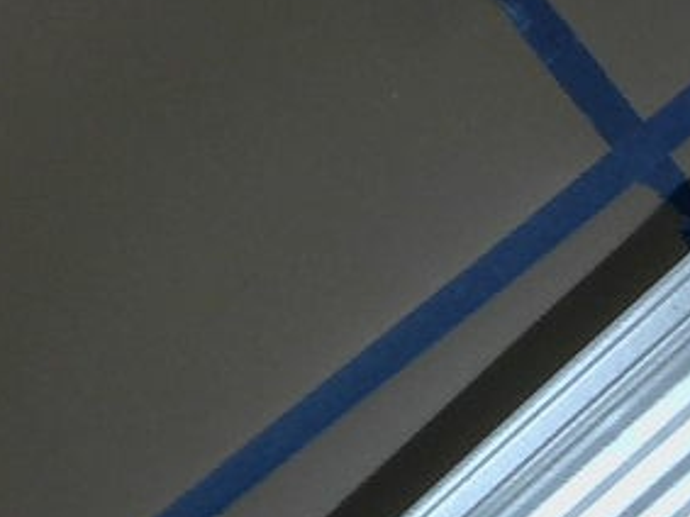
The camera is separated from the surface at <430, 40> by 26.2 cm.
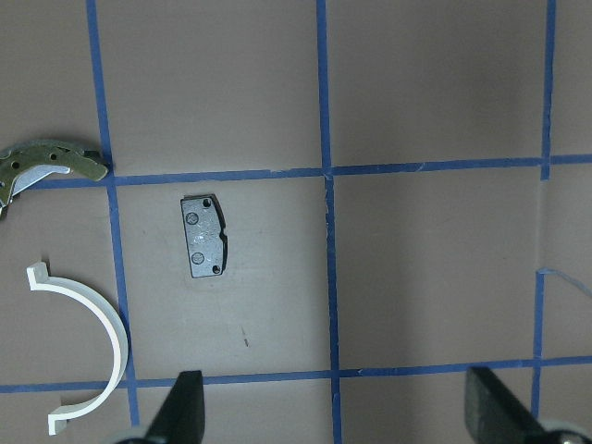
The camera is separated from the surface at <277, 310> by 49.7 cm.
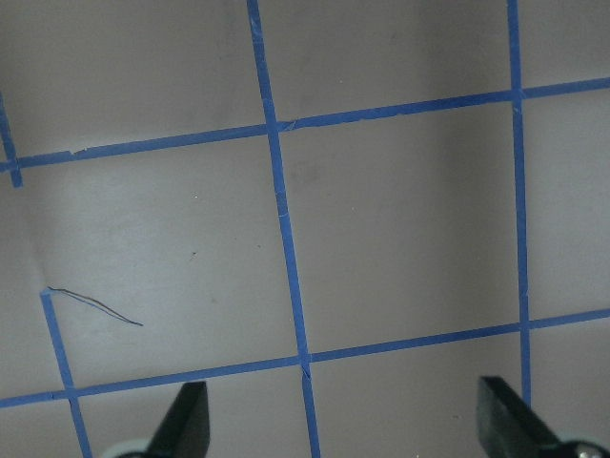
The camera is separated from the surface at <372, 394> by 48.4 cm.
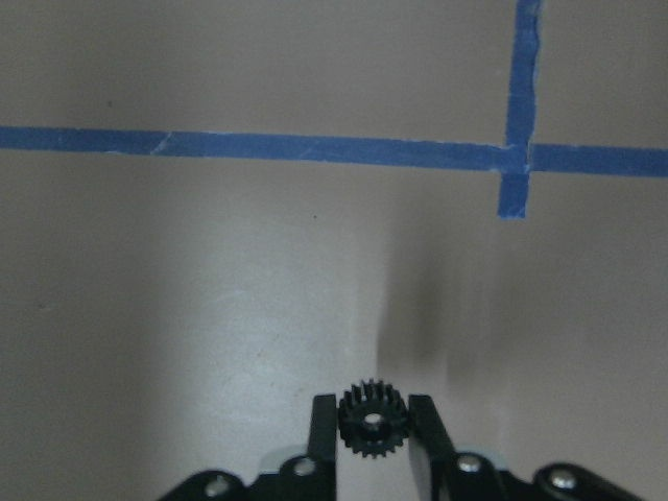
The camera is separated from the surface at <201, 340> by 20.2 cm.
